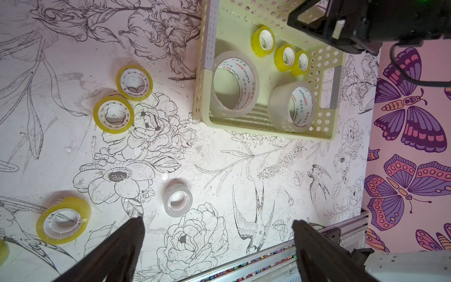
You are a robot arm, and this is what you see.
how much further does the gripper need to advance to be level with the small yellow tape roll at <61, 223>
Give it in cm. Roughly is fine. Something like 8 centimeters.
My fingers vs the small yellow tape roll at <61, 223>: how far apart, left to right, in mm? 206 millimeters to the left, more or less.
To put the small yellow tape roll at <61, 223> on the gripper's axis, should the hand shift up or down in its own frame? You'd move down.
